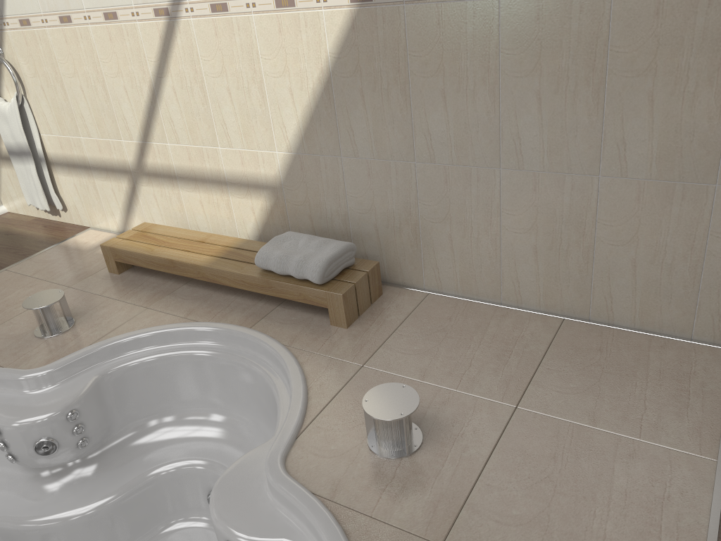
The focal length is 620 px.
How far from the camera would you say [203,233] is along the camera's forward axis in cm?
274

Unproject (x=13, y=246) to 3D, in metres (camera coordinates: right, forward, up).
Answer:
(-1.79, 3.23, 0.12)

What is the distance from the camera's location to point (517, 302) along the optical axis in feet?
7.16

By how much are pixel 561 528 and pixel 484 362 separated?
63 cm

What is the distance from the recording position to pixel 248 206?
266 centimetres

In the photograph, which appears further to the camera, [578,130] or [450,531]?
[578,130]

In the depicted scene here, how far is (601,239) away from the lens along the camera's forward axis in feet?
6.31

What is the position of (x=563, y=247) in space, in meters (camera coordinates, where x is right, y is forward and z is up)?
(0.65, 2.00, 0.07)

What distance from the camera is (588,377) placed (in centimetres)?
181

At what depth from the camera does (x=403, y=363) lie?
1973mm

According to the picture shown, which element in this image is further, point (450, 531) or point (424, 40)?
point (424, 40)

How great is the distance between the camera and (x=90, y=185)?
3.19 metres

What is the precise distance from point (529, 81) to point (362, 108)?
1.93 ft

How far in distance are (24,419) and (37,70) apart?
1.80 meters

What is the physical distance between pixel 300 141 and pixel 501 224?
824mm

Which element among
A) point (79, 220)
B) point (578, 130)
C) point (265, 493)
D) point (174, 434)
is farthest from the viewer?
point (79, 220)

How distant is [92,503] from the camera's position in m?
2.13

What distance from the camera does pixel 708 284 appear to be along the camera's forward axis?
1.82 metres

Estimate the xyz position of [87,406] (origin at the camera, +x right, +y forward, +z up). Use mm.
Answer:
(-930, 2129, -462)

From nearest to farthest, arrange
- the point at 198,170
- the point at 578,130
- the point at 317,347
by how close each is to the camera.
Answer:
the point at 578,130, the point at 317,347, the point at 198,170

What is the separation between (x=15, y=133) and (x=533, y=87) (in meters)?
2.66

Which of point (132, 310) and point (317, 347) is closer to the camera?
point (317, 347)

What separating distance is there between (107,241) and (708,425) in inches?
94.3
